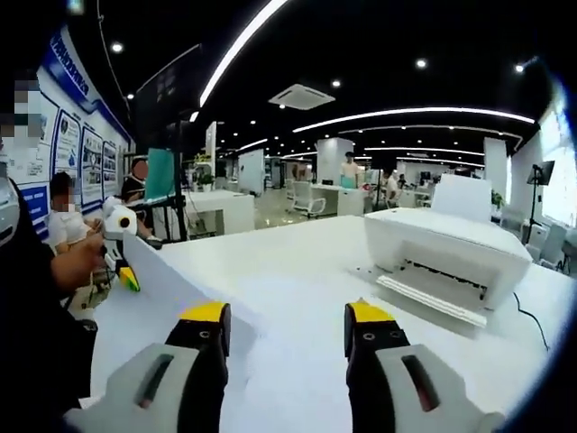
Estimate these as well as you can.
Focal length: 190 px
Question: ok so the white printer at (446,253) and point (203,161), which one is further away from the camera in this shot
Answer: Point (203,161) is the farther one.

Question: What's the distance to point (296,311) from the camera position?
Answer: I'd estimate 0.31 m.

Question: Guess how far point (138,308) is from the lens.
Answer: 0.25 m.

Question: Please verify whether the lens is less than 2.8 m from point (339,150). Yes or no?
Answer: no

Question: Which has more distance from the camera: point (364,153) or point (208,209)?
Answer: I think point (364,153).

